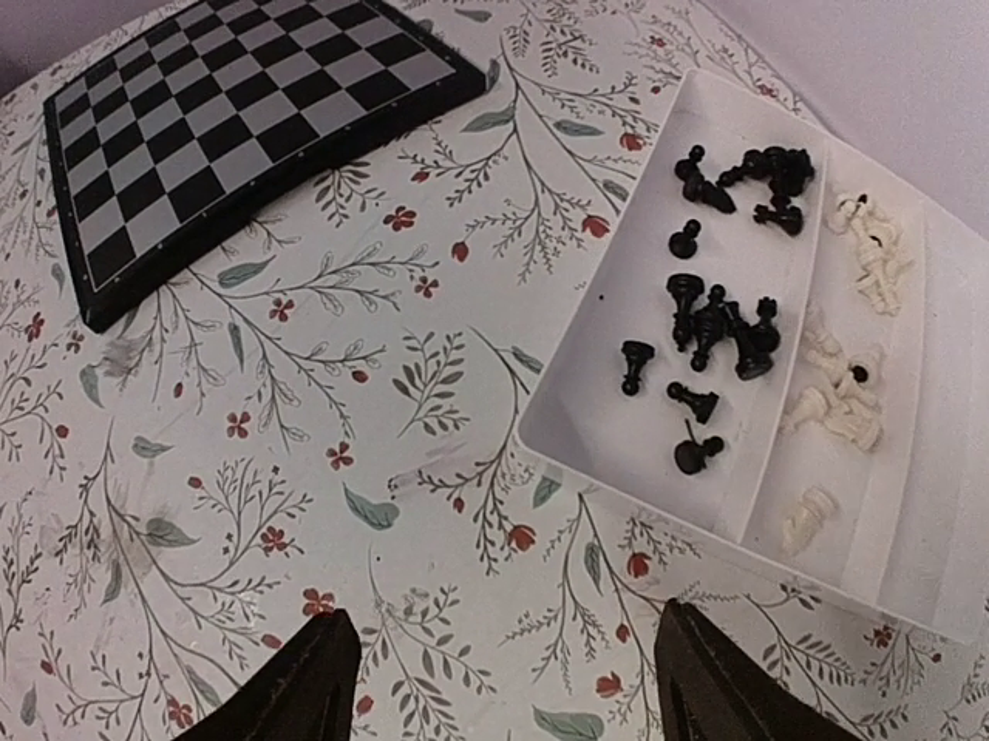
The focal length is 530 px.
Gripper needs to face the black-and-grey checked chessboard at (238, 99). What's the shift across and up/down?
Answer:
Left 17.0 centimetres, up 12.4 centimetres.
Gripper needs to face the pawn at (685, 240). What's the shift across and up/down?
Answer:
Right 10.0 centimetres, up 3.7 centimetres.
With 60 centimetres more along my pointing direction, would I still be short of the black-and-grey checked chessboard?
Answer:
No.
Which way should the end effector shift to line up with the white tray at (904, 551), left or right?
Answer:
Right.
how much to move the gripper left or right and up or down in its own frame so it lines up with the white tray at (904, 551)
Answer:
Right 21.9 centimetres, down 9.4 centimetres.
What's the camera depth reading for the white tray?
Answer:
21.3 centimetres.
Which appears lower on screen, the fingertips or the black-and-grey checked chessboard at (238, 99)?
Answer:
The fingertips.
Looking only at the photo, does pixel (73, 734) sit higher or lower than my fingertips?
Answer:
Lower.
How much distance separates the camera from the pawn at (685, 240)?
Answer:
26.3 centimetres.
